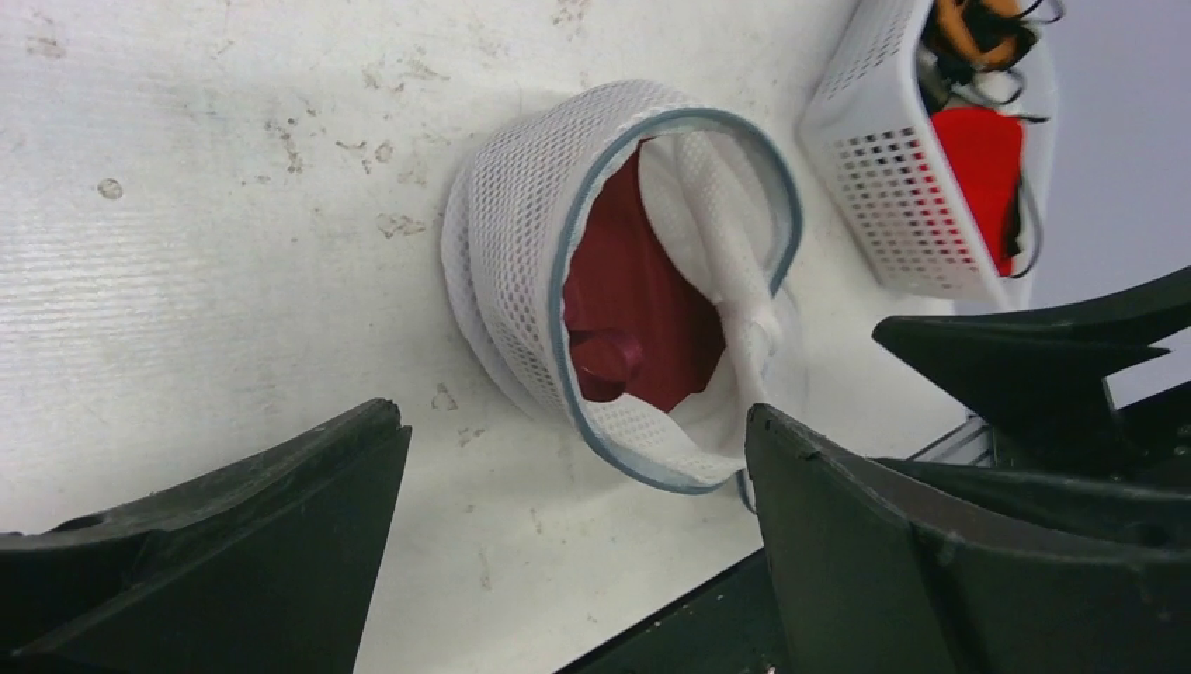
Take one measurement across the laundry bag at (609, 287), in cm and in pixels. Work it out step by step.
True span ≈ 15.9 cm
Endpoints: (448, 290), (782, 284)
Span in pixels = √((782 - 448)² + (290 - 284)²) = 334 px
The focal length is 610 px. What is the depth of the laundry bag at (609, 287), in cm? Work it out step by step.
Depth = focal length · true span / span in pixels = 610 · 15.9 / 334 = 29.0 cm
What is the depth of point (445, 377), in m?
0.277
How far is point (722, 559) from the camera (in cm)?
39.5
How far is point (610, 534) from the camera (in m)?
0.335
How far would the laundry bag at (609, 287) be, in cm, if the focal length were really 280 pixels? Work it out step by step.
Depth = focal length · true span / span in pixels = 280 · 15.9 / 334 = 13.3 cm
